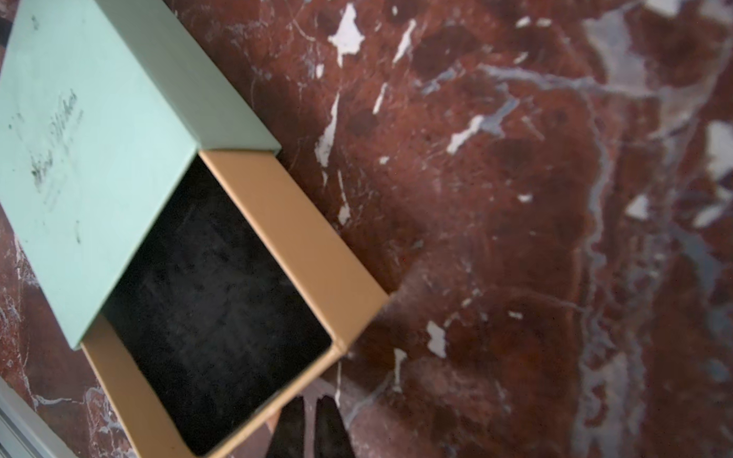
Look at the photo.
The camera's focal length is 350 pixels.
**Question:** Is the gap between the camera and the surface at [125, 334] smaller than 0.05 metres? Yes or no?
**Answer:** no

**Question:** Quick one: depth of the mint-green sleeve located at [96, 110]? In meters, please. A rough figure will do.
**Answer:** 0.09 metres

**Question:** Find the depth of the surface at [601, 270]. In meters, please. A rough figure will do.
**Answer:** 0.09 metres

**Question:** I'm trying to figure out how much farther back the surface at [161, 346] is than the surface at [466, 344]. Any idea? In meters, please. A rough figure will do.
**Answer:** 0.02 metres

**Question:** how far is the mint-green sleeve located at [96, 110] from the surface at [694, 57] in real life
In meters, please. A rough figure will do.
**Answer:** 0.14 metres

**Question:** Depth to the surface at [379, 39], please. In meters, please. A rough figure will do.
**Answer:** 0.09 metres

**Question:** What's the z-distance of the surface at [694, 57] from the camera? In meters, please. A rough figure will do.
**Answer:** 0.08 metres

